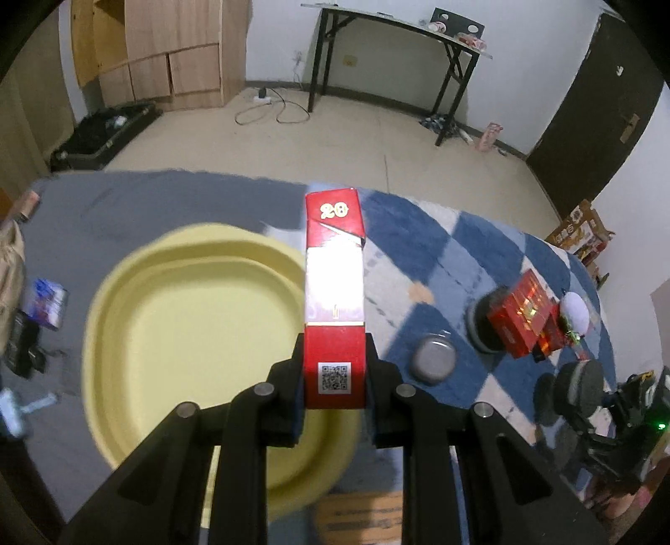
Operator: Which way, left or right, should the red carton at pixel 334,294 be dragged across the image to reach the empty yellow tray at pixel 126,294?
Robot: left
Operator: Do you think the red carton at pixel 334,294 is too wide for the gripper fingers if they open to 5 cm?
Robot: no
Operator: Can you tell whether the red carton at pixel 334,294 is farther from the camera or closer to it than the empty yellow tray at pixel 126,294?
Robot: closer
